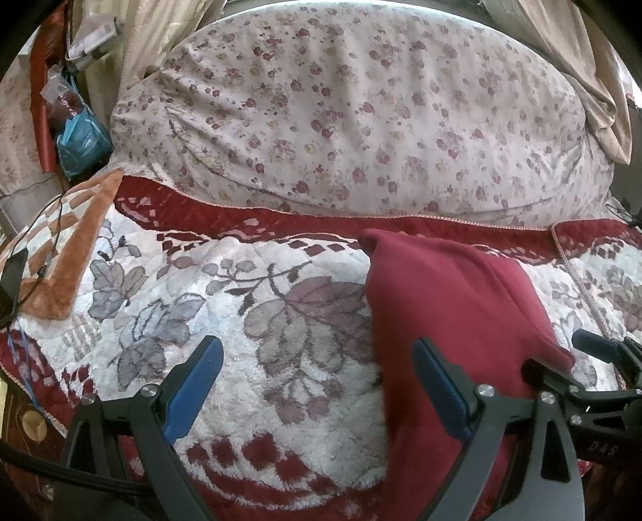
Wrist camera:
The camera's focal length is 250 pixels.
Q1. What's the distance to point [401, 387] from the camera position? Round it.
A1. 14 cm

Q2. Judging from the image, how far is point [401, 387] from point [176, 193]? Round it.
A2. 55 cm

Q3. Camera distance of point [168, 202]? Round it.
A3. 44 cm

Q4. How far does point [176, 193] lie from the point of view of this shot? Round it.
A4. 47 cm

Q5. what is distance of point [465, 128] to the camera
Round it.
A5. 40 cm

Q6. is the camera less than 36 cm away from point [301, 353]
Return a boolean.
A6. true

